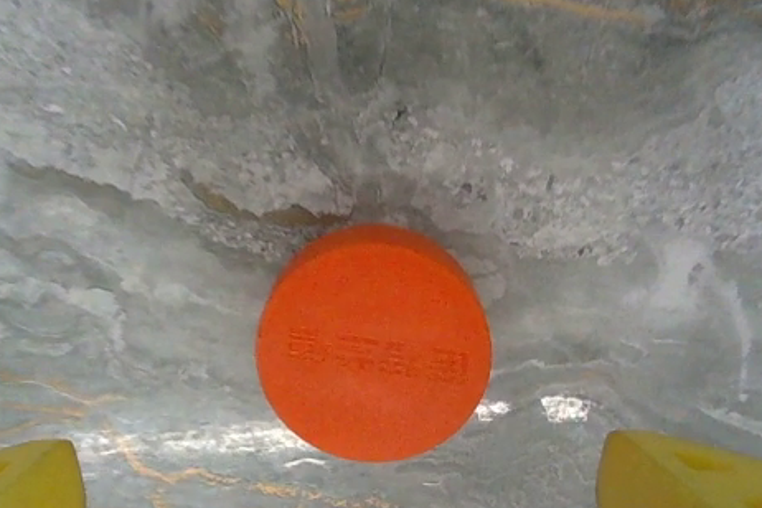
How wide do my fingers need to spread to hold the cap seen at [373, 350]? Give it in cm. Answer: 4.9
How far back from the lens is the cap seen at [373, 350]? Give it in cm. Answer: 13.6
